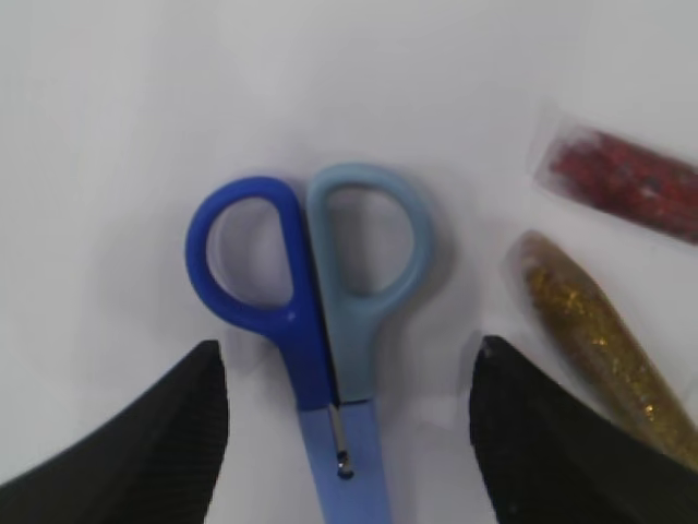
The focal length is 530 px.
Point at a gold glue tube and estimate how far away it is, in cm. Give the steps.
Pixel: (600, 349)
Endpoints: (578, 375), (634, 336)
Span in the image = sqrt((634 - 578)**2 + (375 - 336)**2) = 68 px
Real span ~ 1.4 cm
Distance = focal length * real span / span in the image = 530 * 1.4 / 68 = 10.9 cm
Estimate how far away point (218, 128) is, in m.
0.115
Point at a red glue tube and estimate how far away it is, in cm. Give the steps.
Pixel: (627, 180)
Endpoints: (611, 214), (637, 144)
Span in the image = sqrt((637 - 611)**2 + (214 - 144)**2) = 75 px
Real span ~ 1.4 cm
Distance = focal length * real span / span in the image = 530 * 1.4 / 75 = 9.9 cm
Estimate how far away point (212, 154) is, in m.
0.117
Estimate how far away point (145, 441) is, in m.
0.079
